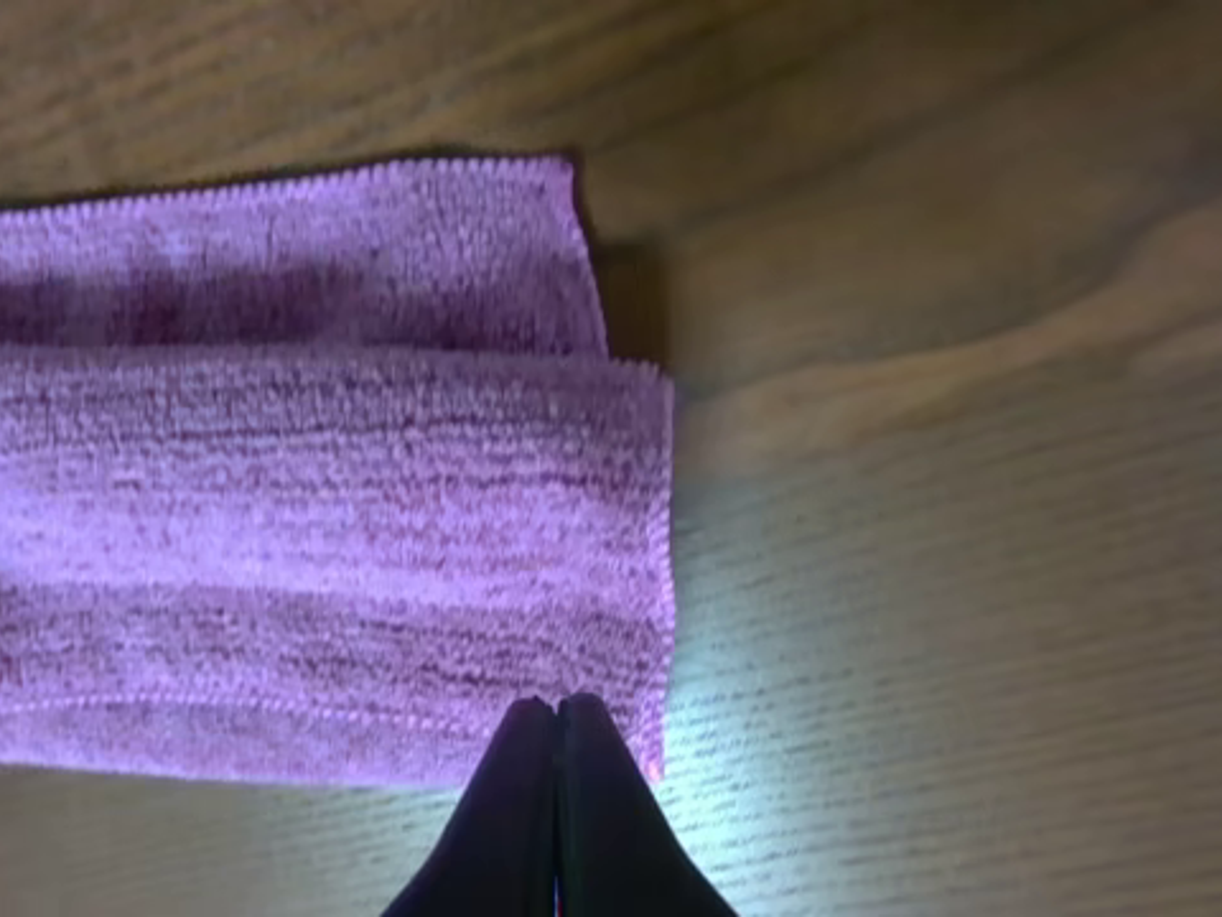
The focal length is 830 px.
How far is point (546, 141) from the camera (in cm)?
14.4
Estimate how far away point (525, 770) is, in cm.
7.4
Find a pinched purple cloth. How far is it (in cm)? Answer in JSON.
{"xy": [204, 454], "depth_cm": 14.9}
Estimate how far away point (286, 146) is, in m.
0.151
